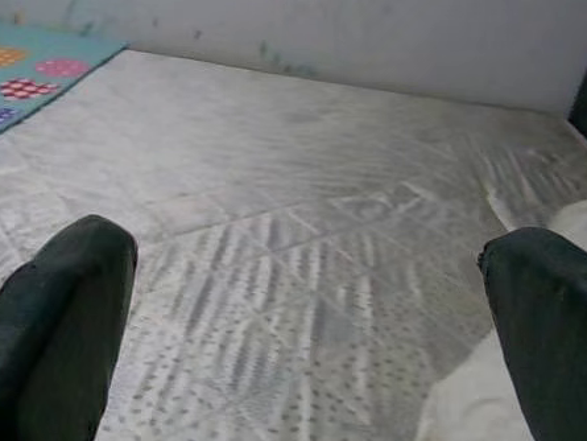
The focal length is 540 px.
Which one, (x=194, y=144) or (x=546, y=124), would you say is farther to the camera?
(x=546, y=124)

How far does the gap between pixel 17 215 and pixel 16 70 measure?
585 mm

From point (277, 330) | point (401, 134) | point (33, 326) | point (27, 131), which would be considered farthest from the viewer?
point (401, 134)

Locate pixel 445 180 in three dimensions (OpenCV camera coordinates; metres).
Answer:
(0.285, -0.076, 1.031)

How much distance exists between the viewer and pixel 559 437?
0.08 meters

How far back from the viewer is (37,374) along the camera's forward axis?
0.06 m

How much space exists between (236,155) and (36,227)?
393mm

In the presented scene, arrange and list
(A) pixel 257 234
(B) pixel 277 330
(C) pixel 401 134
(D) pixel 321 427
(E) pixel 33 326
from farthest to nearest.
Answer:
(C) pixel 401 134
(A) pixel 257 234
(B) pixel 277 330
(D) pixel 321 427
(E) pixel 33 326

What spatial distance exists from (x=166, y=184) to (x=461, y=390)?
1.849 ft

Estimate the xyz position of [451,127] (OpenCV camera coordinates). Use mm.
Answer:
(366, -215, 1266)

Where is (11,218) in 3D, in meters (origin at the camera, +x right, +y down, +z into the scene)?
(-0.393, -0.003, 0.731)

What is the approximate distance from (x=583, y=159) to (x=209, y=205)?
0.85 m

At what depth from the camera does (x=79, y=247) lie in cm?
8.1

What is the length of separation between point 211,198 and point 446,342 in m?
0.41

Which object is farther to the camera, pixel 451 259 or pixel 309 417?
pixel 451 259

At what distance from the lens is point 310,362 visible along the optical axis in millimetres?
590

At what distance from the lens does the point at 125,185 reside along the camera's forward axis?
850 mm

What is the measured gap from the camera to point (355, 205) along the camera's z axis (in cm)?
90.4

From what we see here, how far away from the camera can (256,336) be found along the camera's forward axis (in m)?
0.61

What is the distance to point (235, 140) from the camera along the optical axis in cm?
104.8

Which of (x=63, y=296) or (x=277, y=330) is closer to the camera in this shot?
(x=63, y=296)

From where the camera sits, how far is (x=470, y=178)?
105.1 centimetres

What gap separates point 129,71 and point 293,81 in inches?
16.11
